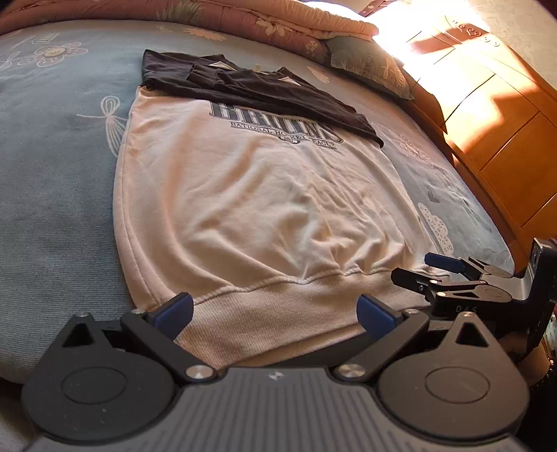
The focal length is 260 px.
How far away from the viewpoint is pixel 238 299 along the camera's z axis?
17.9 cm

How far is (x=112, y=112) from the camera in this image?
0.789ft

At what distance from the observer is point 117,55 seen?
34.1 centimetres

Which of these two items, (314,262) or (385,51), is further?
(385,51)

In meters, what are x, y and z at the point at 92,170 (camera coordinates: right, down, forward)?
(-0.168, -0.059, 0.189)

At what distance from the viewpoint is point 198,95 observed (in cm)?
33.0

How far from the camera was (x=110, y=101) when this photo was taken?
9.90 inches

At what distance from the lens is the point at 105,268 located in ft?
0.506

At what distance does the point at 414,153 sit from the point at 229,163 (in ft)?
1.926

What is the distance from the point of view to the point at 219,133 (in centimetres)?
29.4

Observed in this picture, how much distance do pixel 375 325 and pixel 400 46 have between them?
1.492m

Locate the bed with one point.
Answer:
[52, 180]

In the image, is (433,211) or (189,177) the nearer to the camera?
(189,177)

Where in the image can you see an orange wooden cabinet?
(487, 115)

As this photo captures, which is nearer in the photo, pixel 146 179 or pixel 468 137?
pixel 146 179

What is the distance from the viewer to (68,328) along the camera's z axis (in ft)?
0.221

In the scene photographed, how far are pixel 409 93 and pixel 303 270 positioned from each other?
45.25 inches

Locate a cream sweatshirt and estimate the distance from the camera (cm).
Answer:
[258,195], 25.7 cm

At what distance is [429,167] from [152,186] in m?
0.671

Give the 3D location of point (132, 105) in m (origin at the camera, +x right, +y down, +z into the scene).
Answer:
(-0.174, -0.157, 0.252)
